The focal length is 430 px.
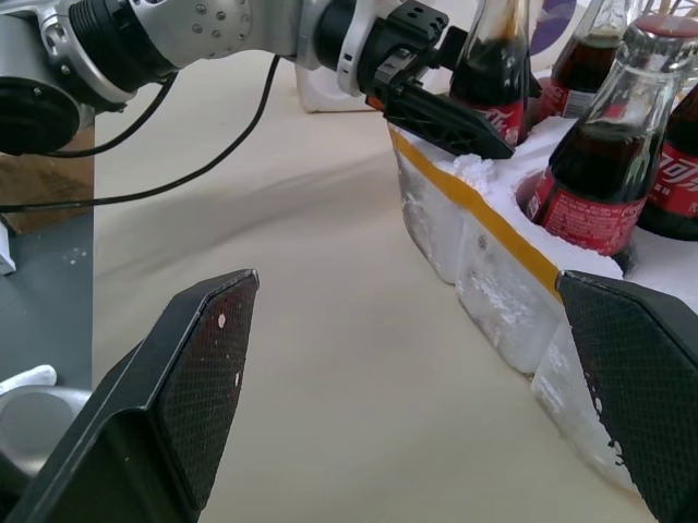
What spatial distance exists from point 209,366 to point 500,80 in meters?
0.239

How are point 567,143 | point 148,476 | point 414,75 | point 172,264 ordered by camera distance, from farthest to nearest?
point 172,264
point 414,75
point 567,143
point 148,476

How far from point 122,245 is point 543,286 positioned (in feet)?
1.101

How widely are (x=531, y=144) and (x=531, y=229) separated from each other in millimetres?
91

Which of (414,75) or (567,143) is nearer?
(567,143)

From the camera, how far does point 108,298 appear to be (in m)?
0.332

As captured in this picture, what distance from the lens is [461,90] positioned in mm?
255

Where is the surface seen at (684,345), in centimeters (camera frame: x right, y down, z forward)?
(5.2, 1.3, 6.4)

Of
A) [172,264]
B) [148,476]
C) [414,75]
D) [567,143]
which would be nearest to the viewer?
[148,476]

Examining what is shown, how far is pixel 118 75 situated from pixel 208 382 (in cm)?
26.5

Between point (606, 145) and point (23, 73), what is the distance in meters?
0.308

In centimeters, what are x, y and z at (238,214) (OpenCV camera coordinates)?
(-9.6, -4.2, 39.0)

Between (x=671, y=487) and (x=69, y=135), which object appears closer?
(x=671, y=487)

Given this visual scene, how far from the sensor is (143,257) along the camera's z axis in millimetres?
360

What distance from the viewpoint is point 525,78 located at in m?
0.254

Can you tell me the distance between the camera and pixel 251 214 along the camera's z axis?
389 millimetres

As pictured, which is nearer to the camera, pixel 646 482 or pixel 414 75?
pixel 646 482

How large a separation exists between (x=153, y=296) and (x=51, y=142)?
126 millimetres

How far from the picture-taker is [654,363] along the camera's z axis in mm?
68

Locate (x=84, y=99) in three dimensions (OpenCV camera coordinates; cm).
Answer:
(-16.6, -10.3, 27.2)

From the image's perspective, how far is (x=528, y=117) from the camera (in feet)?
0.950

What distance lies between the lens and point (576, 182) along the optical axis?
0.199 m

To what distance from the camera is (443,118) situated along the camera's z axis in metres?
0.244
